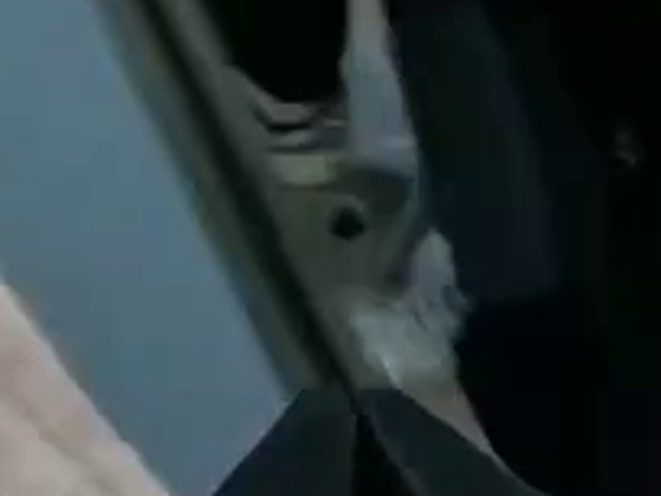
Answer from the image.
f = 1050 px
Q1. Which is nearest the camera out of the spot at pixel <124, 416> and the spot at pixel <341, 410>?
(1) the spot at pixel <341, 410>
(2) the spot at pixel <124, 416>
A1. 1

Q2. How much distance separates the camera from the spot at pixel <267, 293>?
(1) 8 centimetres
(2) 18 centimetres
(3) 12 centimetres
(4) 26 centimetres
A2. 2

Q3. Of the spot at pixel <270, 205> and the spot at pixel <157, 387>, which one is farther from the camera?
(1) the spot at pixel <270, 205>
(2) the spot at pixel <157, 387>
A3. 1

